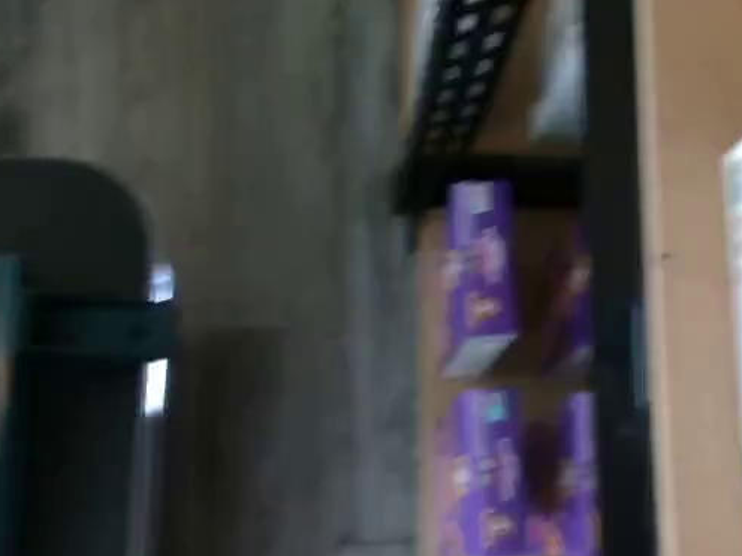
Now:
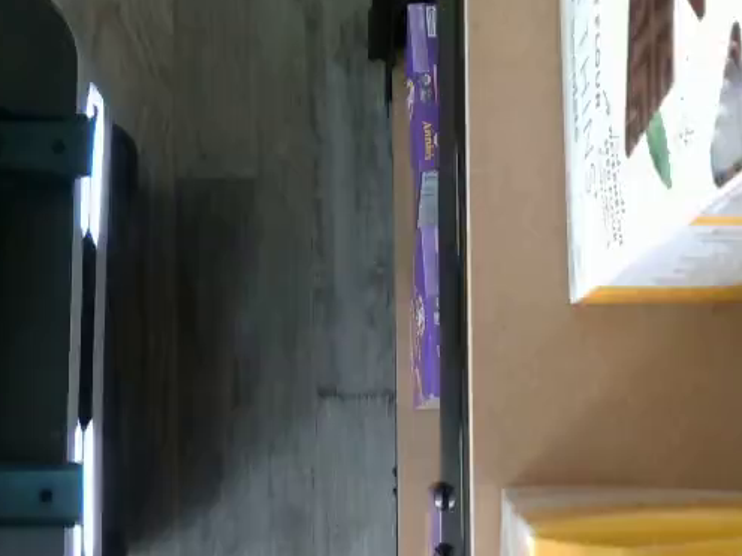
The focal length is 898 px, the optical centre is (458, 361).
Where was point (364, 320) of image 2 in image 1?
[384, 469]
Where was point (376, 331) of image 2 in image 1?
[396, 479]
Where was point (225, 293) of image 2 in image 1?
[247, 442]
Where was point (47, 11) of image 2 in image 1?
[120, 194]
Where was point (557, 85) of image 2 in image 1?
[735, 374]
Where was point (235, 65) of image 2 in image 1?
[263, 221]
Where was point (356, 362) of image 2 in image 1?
[376, 511]
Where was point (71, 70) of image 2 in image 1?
[142, 251]
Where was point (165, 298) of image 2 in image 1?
[187, 447]
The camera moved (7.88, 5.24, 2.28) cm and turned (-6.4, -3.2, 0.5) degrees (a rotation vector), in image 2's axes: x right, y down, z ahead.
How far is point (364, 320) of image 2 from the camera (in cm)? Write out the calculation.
In image 1: (384, 469)
Lens distortion: small
With the camera's turn undone = (384, 469) rotated by (6.4, 3.2, -0.5) degrees = (435, 368)
Disparity in x = 435 − 364 = 71 px
Pixels from centre = 435 − 458 = -23 px
Depth = (focal length × move right − pixels from centre × move ahead) ÷ disparity = (898 × 7.88 − (-23) × 2.28) ÷ 71 = (7076.24 − (-52.44)) ÷ 71 = 7128.68 ÷ 71 = 100.4 cm
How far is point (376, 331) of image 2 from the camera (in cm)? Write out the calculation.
In image 1: (396, 479)
Lens distortion: small
With the camera's turn undone = (396, 479) rotated by (6.4, 3.2, -0.5) degrees = (447, 378)
Disparity in x = 447 − 376 = 71 px
Pixels from centre = 447 − 458 = -11 px
Depth = (focal length × move right − pixels from centre × move ahead) ÷ disparity = (898 × 7.88 − (-11) × 2.28) ÷ 71 = (7076.24 − (-25.08)) ÷ 71 = 7101.32 ÷ 71 = 100.0 cm
